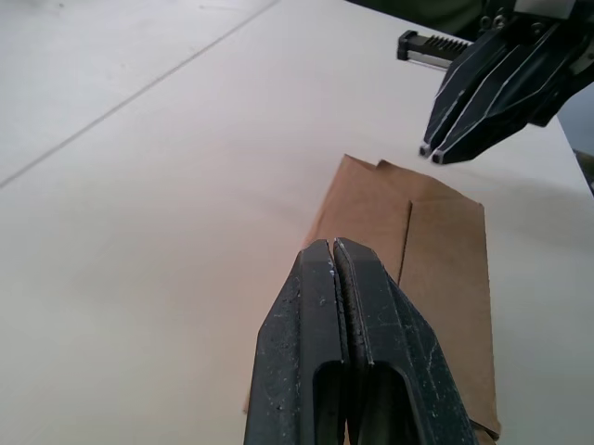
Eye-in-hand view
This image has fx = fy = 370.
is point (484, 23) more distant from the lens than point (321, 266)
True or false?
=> true
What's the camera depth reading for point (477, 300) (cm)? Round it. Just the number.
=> 12
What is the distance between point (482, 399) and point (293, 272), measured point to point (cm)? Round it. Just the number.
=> 7
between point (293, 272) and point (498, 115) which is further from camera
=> point (498, 115)
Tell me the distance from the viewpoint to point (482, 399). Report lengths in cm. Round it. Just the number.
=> 10
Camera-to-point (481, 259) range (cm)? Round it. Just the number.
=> 14
